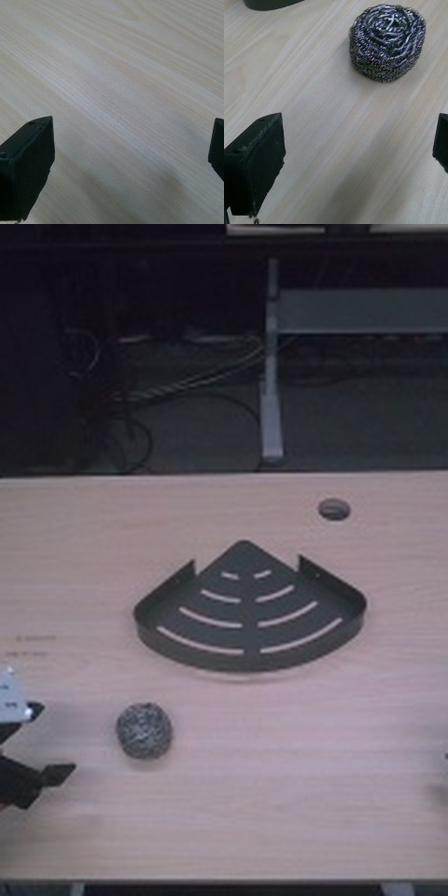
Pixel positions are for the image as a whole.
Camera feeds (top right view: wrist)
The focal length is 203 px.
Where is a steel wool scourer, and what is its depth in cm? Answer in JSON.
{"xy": [387, 42], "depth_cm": 14.2}
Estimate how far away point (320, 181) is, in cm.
14.8
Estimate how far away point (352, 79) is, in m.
0.18
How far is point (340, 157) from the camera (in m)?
0.15
